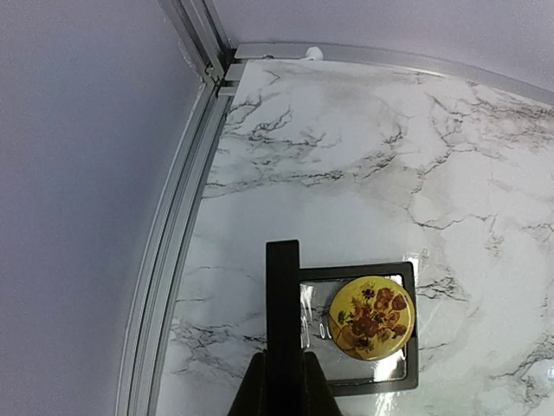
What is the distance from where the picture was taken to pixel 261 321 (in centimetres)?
15.9

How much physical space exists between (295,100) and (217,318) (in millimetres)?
157

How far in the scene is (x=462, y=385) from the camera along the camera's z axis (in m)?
0.126

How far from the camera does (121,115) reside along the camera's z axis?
0.182m

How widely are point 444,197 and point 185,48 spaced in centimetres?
25.0

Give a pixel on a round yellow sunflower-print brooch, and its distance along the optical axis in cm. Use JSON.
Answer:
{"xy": [372, 318], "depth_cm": 13.0}

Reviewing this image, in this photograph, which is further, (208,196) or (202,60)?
(202,60)

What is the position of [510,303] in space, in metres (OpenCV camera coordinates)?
(0.139, 0.055, 0.135)

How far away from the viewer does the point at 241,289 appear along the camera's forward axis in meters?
0.167

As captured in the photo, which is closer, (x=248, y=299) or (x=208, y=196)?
(x=248, y=299)

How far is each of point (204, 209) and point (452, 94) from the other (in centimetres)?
19.9

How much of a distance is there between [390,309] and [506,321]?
8.5 cm

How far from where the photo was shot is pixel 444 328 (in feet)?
0.458

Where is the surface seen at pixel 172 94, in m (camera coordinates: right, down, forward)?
(-0.098, -0.107, 0.234)

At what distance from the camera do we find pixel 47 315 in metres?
0.132

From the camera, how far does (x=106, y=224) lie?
183 millimetres

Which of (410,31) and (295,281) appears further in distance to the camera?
(410,31)

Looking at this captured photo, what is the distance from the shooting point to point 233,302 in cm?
16.5
